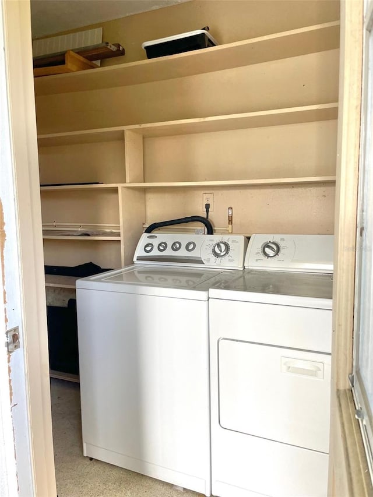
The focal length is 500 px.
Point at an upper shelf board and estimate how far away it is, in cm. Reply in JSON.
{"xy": [197, 60], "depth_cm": 286.8}
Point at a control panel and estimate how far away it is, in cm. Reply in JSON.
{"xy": [192, 250], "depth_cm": 296.2}
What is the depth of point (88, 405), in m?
2.69
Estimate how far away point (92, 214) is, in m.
3.58
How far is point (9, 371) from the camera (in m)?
1.62
